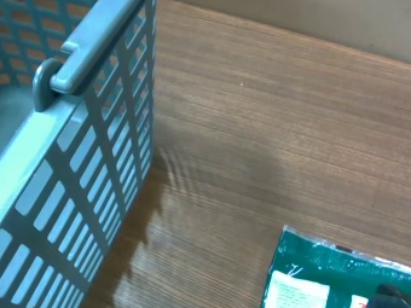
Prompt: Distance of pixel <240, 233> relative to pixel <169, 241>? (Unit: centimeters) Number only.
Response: 7

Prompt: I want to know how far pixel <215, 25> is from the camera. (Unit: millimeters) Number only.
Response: 563

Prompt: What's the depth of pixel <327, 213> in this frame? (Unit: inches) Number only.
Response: 17

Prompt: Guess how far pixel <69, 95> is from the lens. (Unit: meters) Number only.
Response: 0.15

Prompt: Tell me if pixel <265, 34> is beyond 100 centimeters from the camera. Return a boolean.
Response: False

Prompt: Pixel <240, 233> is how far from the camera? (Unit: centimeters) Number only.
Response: 41

